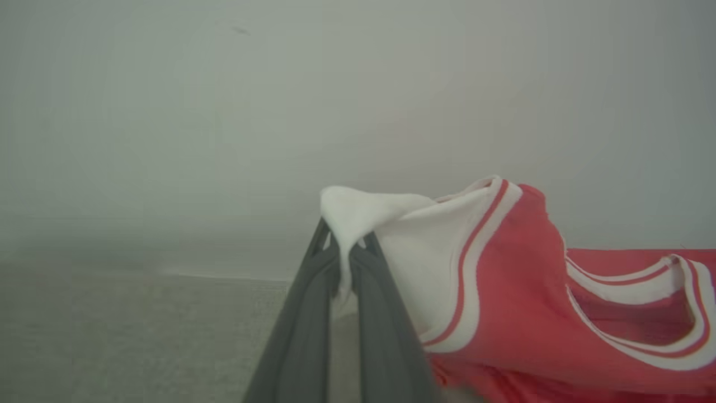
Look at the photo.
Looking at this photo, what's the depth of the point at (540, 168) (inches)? about 13.6 inches
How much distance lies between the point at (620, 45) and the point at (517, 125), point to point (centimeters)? about 12.6 centimeters
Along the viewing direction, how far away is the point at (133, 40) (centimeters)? about 25.4 centimeters
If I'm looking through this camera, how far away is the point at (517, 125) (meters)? about 0.313 meters
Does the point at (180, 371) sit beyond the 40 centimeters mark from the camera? no
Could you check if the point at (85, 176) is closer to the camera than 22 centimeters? no
